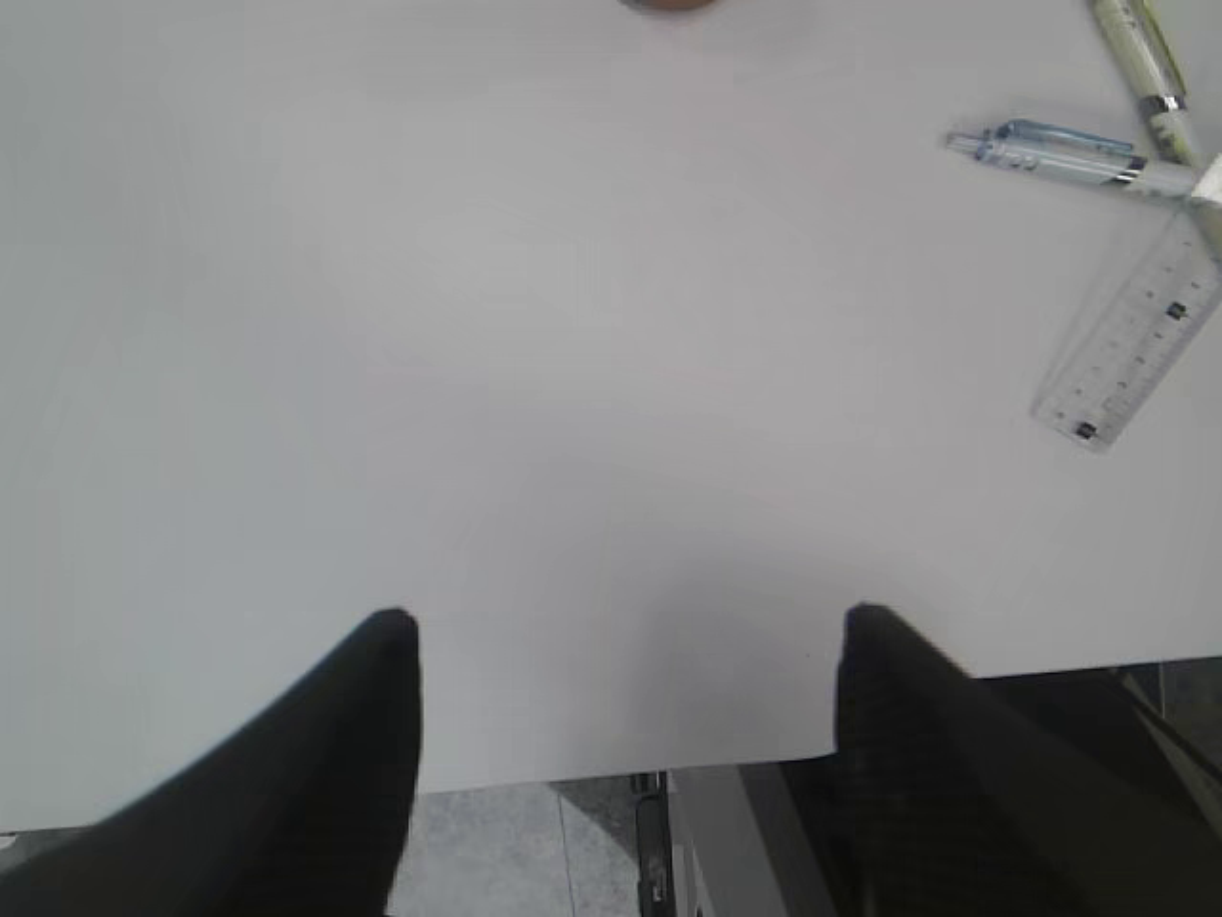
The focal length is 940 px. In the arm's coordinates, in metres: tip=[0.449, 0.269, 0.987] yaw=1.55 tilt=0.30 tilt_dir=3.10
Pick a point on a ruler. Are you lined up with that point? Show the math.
Ruler: pixel (1165, 304)
Spot straight below the gripper: (617, 471)
Gap right in the picture ≈ 0.191 m
Gap up in the picture ≈ 0.061 m
Picture right, in the arm's axes = (cos(yaw), sin(yaw)) = (cos(1.55), sin(1.55)) = (0.021, 1.000)
Picture up, in the arm's axes = (-sin(yaw), cos(yaw)) = (-1.000, 0.021)
Move = gap right * picture right + gap up * picture up = 0.191 * (0.021, 1.000) + 0.061 * (-1.000, 0.021) = (-0.057, 0.192) m
Target = tip + move = (0.449, 0.269) + (-0.057, 0.192) = (0.392, 0.461) m
Length of the move = sqrt((-0.057)^2 + 0.192^2) = 0.200 m
Lined up (within 0.02 m)? 0.200 >= 0.02, so no
